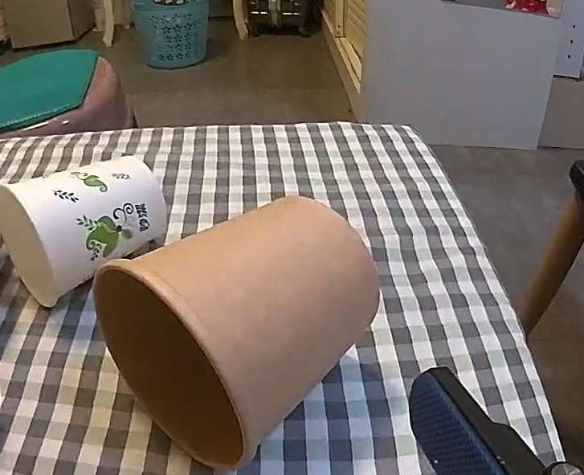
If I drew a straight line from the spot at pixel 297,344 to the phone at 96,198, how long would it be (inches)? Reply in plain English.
I don't see the phone anywhere in the frame.
Locate a brown paper cup with one point.
238,317
Next: depth of the spot at pixel 159,26 minus depth of the spot at pixel 464,220. Use inches. Reply in plain English.
The extra depth of the spot at pixel 159,26 over the spot at pixel 464,220 is 59.3 inches.
